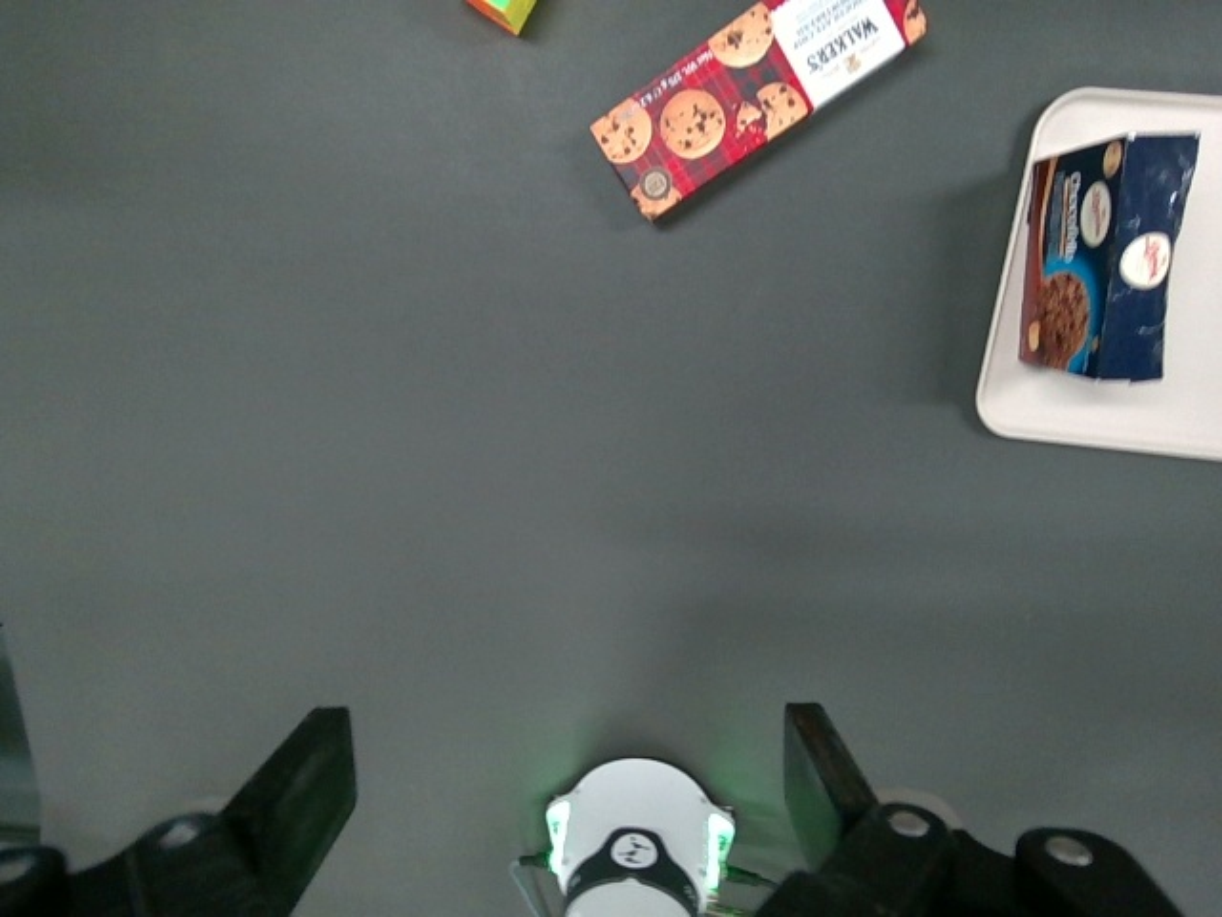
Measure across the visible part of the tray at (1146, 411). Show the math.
Actual size ≈ 26.5 cm
Edges: (1097, 448), (1122, 90)
Size in pixels = √((1122 − 1097)² + (448 − 90)²) = 359 px
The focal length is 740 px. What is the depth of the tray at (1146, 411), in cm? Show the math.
Distance = focal length × actual size / size in pixels = 740 × 26.5 / 359 = 54.6 cm
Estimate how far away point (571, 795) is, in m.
0.675
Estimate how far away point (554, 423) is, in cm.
62.7
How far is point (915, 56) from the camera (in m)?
0.536
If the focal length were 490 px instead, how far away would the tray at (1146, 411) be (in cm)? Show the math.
Distance = focal length × actual size / size in pixels = 490 × 26.5 / 359 = 36.2 cm
